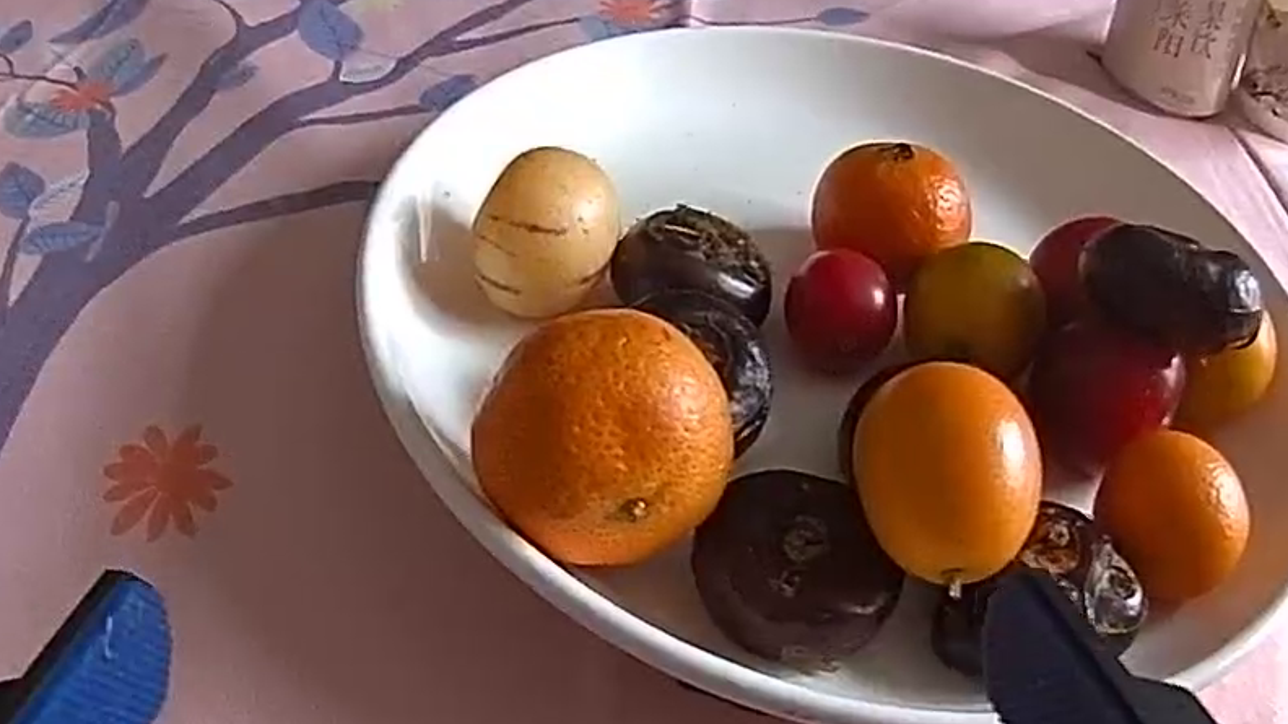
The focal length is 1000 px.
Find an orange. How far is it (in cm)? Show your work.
Pixel: (600, 441)
Endpoints: (515, 528), (696, 346)
Span in the image = sqrt((696 - 515)^2 + (528 - 346)^2) = 257 px
Actual span ≈ 4.4 cm
Depth = focal length * actual span / span in the image = 1000 * 4.4 / 257 = 17.1 cm
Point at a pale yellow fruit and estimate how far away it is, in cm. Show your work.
Pixel: (547, 228)
Endpoints: (507, 310), (584, 156)
Span in the image = sqrt((584 - 507)^2 + (310 - 156)^2) = 172 px
Actual span ≈ 4.2 cm
Depth = focal length * actual span / span in the image = 1000 * 4.2 / 172 = 24.4 cm
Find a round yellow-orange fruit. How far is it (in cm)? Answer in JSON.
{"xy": [944, 456], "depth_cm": 16.3}
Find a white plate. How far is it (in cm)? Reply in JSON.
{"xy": [727, 117], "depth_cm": 32.4}
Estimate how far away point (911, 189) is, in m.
0.247
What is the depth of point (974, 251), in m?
0.232
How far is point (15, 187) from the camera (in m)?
0.305
